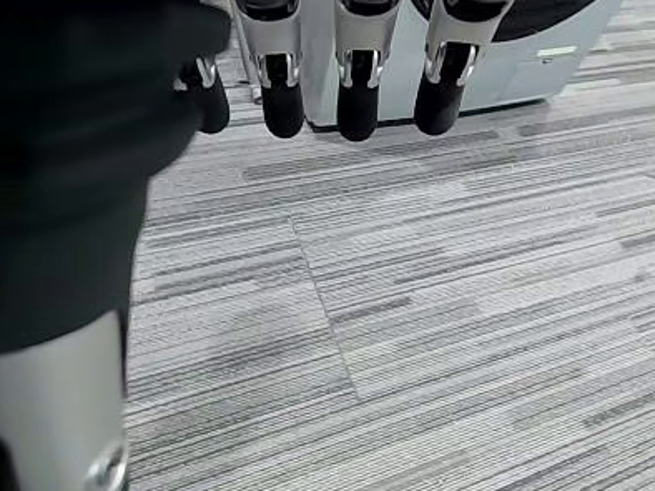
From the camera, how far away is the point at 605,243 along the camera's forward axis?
88.8 centimetres

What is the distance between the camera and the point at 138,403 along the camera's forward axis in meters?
0.606

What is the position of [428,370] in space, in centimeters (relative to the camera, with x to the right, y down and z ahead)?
(13.3, 16.5, 69.8)

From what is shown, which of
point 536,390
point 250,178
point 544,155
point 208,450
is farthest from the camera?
point 544,155

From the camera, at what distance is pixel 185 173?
807 millimetres

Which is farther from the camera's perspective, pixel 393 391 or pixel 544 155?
pixel 544 155

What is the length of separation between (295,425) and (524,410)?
30.1 cm

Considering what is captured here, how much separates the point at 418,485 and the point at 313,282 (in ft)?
0.943

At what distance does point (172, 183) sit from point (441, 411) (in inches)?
19.81

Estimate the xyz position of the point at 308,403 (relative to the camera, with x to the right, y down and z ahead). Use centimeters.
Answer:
(-2.4, 19.4, 64.3)

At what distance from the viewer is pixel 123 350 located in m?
0.068

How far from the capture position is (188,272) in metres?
0.713

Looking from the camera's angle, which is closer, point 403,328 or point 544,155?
point 403,328

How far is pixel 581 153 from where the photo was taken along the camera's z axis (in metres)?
1.009

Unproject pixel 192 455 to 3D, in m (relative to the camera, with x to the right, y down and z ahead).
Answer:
(-0.152, 0.234, 0.586)

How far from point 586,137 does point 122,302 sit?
1.132 m

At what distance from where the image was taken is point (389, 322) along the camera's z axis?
72.9 cm

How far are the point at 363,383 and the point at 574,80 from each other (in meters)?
0.861

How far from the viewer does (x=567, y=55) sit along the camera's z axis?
3.070ft

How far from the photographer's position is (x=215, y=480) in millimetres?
577

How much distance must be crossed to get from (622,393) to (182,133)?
82.1 cm

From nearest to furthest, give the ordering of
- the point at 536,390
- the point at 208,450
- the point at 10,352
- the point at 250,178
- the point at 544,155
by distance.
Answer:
1. the point at 10,352
2. the point at 208,450
3. the point at 536,390
4. the point at 250,178
5. the point at 544,155

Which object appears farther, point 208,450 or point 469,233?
point 469,233
